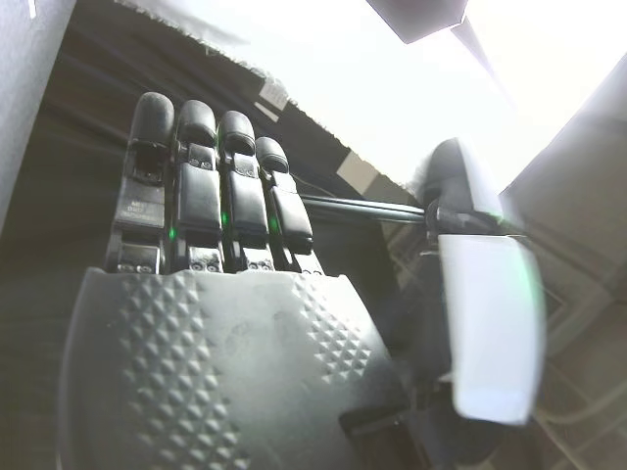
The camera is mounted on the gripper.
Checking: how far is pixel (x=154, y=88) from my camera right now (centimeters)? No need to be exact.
66 cm
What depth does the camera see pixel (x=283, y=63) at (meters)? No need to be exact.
0.44 m
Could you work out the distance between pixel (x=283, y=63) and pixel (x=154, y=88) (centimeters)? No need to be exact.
37 cm
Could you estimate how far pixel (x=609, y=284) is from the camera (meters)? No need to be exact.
1.74 m
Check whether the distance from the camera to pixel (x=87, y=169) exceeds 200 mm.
yes
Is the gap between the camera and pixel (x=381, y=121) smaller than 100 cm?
yes
